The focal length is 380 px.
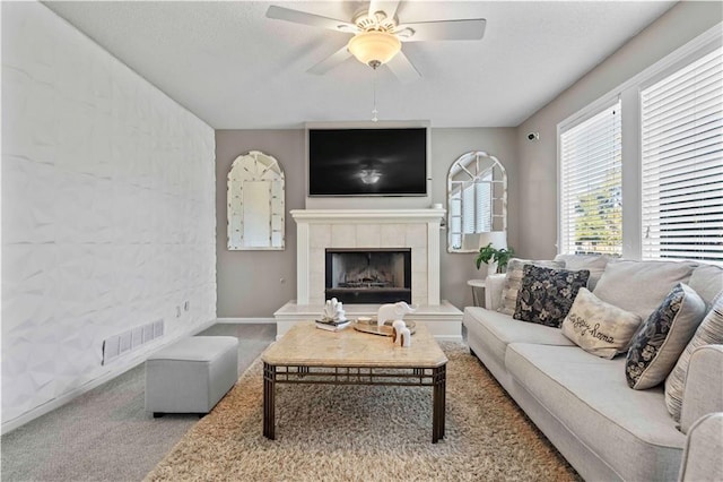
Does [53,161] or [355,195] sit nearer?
[53,161]

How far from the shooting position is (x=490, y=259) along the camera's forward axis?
4504mm

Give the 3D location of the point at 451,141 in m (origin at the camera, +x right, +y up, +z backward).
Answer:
(1.18, 1.29, -5.00)

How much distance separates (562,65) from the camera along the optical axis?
315cm

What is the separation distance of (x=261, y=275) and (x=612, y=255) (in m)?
3.88

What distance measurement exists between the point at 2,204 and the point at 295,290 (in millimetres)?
3216

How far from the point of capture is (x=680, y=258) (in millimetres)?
2361

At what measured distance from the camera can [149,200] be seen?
3.53 m

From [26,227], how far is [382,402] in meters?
2.42

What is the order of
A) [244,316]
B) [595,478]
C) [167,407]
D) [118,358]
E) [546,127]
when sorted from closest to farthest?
1. [595,478]
2. [167,407]
3. [118,358]
4. [546,127]
5. [244,316]

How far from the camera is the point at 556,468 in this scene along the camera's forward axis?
1793 millimetres

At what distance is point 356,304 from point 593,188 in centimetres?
276

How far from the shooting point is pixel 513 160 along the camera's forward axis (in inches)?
196

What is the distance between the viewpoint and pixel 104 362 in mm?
2898

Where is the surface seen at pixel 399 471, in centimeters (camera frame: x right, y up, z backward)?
(18, -107, -178)

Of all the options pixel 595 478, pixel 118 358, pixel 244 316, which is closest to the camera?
pixel 595 478

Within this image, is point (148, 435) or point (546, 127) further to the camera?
point (546, 127)

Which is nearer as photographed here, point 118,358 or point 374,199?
point 118,358

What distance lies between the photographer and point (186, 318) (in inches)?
167

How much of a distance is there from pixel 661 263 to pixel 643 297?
0.79 feet

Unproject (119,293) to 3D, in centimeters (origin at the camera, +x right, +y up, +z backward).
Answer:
(-195, -42, -308)

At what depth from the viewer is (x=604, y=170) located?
316 cm

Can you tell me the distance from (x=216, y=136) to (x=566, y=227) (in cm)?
432
